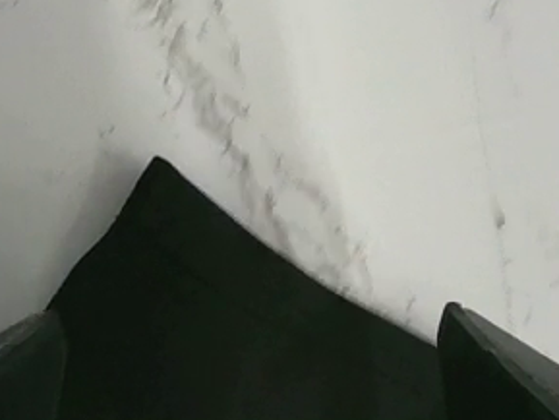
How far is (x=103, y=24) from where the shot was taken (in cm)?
16.4

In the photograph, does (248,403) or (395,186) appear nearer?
(248,403)

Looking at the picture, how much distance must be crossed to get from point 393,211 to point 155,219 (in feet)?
0.23

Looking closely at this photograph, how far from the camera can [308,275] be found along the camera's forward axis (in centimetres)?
18.7

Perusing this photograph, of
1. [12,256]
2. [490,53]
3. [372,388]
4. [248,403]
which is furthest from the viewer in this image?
[490,53]

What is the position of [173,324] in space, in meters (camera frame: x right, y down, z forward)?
(-0.023, 0.025, 0.165)

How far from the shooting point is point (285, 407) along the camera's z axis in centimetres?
17.8

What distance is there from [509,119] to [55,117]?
0.470 ft

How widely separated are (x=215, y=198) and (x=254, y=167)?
1.3 centimetres

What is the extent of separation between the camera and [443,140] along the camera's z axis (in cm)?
22.1

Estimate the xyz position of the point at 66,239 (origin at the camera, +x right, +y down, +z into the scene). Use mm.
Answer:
(-44, 6, 155)

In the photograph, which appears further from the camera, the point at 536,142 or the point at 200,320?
the point at 536,142

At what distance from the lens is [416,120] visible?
215mm

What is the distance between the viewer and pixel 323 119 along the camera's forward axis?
0.20 metres

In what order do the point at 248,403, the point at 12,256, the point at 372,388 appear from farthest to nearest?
the point at 372,388 > the point at 248,403 > the point at 12,256

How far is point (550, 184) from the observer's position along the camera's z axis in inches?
9.70

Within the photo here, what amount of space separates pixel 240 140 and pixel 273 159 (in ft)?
0.03

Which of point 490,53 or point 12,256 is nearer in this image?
point 12,256

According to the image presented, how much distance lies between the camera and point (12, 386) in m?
0.12

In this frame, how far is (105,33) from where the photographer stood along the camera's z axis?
6.47 inches

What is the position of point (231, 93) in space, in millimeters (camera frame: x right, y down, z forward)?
(-12, -27, 181)

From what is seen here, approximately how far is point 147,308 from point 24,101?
0.164ft
